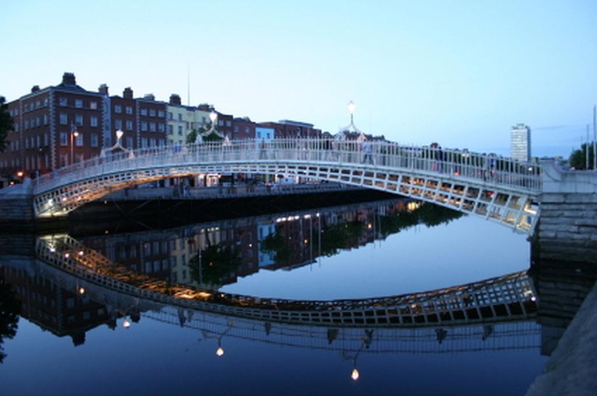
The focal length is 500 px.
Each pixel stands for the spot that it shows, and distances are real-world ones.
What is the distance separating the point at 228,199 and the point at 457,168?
82.2 feet

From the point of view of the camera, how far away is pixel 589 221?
13469 millimetres

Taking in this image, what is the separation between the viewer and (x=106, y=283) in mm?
15023

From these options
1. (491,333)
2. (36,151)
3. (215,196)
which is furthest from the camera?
(36,151)

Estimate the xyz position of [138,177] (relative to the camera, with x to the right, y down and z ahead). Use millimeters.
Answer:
(-7638, -1002, 24062)

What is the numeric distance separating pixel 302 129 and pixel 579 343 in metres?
67.6

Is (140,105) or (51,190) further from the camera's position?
(140,105)

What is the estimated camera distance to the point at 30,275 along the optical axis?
16062mm

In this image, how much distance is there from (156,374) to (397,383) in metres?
3.79

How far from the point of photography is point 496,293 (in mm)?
12523

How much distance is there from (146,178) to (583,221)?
1819 centimetres

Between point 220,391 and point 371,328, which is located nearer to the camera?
point 220,391

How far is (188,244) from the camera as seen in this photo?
23.2 meters

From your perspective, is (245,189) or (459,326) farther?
(245,189)

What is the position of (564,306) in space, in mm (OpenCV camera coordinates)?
(5671, 2311, 10742)

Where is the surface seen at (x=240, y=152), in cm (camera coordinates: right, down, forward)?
(-227, -178, 1969)

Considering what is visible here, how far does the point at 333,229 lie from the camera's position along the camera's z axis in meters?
28.5

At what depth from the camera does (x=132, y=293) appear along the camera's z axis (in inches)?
539

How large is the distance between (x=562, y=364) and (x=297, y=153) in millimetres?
12817

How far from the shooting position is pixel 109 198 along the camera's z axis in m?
31.5

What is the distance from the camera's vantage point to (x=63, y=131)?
41781 mm

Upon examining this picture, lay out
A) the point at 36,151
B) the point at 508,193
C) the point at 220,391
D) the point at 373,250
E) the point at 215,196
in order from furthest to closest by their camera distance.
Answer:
the point at 36,151, the point at 215,196, the point at 373,250, the point at 508,193, the point at 220,391

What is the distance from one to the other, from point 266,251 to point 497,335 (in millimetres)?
12476
